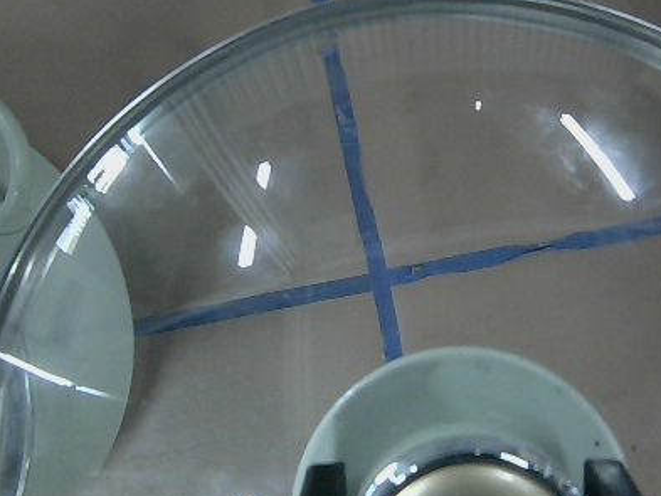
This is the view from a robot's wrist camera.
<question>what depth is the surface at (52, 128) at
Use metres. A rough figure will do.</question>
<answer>That's 0.43 metres.</answer>
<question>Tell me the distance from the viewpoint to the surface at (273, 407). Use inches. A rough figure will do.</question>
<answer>Around 17 inches.</answer>
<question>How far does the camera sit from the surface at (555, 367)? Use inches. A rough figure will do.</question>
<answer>That's 17 inches.</answer>
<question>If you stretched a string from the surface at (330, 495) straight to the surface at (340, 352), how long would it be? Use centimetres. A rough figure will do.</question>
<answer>I'd say 29 centimetres.</answer>
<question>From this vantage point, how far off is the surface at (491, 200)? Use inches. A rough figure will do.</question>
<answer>That's 16 inches.</answer>
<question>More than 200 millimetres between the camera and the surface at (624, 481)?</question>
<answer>no</answer>
